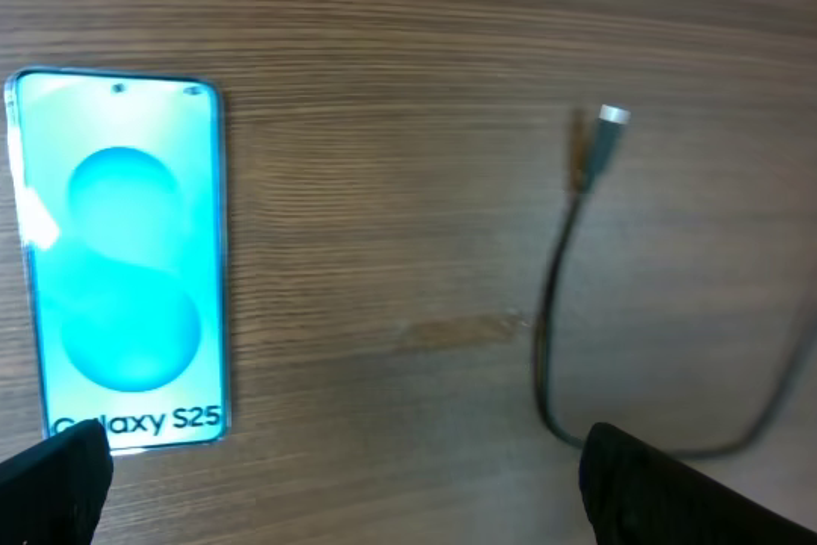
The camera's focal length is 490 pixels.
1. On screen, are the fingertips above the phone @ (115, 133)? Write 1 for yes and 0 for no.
0.
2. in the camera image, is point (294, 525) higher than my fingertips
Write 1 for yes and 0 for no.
0.
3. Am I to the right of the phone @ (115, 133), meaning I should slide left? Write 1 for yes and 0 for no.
1
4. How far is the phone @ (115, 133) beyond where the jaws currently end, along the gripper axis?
Approx. 110 millimetres.
